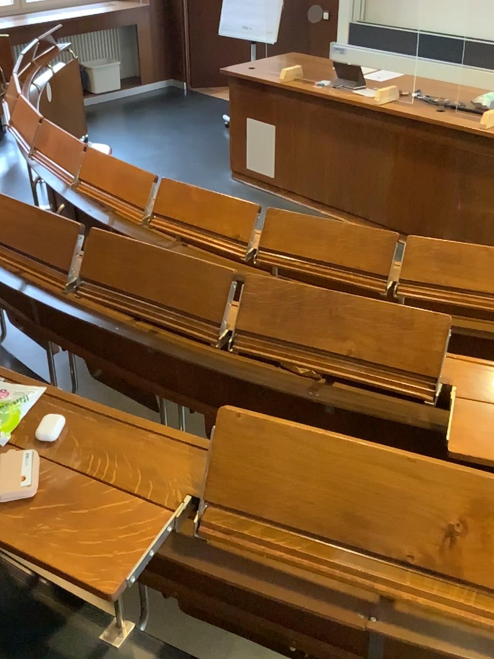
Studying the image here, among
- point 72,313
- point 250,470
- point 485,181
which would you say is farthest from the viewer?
point 485,181

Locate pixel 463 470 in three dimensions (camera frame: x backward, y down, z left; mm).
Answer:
(-1113, 203, -313)

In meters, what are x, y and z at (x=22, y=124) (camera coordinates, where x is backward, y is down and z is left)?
(-4.15, -1.14, 1.25)

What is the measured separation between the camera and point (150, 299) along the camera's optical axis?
2.23 meters

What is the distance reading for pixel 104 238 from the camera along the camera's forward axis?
2.38 meters

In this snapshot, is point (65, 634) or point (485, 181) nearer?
point (65, 634)

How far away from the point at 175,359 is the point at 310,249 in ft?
2.48

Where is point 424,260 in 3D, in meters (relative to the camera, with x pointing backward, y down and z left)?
(-2.67, -0.24, -0.62)

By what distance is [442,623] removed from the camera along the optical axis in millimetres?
1172

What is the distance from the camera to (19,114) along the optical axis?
13.8 feet

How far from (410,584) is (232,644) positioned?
118 centimetres

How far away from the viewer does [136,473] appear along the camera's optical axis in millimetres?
1350

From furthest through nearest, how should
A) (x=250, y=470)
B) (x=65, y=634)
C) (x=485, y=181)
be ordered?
(x=485, y=181) > (x=65, y=634) > (x=250, y=470)

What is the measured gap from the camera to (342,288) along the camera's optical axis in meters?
2.83

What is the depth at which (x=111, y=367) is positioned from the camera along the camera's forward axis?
2809 mm

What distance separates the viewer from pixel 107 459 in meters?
1.38

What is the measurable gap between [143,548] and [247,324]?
0.94m

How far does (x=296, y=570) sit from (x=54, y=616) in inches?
40.4

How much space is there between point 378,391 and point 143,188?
170cm

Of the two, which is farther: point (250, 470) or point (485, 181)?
point (485, 181)

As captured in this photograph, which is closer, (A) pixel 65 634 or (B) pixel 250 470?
(B) pixel 250 470

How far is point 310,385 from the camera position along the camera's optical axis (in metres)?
2.12

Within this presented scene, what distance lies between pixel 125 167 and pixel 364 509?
2529mm
